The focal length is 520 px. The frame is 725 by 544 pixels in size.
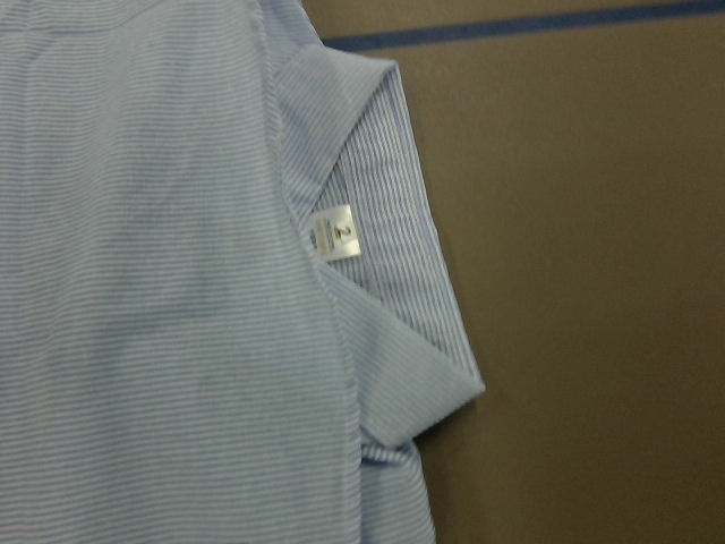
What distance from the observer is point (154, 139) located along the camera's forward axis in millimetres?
243

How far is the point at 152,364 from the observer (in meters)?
0.210

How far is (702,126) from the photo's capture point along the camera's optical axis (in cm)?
26.6

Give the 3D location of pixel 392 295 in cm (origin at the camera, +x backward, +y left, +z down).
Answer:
(-23.4, -1.3, 1.1)

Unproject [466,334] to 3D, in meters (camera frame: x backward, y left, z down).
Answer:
(-0.232, -0.045, 0.029)

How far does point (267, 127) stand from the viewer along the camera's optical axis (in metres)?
0.246

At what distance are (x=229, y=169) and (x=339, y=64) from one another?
74 mm

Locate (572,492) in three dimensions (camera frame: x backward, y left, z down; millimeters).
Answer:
(-221, -88, 94)

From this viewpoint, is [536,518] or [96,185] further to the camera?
[96,185]

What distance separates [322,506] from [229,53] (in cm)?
20.8

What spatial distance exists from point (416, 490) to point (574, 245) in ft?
0.436

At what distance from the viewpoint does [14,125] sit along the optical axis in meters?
0.242

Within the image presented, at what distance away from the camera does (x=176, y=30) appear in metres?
0.253

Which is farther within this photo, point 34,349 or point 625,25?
point 625,25

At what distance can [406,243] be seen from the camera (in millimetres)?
238

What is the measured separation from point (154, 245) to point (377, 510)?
146mm

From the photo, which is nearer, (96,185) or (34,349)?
(34,349)

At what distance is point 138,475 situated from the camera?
0.201 meters

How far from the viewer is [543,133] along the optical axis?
0.261 meters

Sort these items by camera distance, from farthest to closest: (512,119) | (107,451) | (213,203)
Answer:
1. (512,119)
2. (213,203)
3. (107,451)

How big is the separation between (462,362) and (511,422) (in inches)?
1.34

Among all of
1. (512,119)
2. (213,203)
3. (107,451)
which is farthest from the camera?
(512,119)

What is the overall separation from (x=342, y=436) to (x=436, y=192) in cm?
12.0
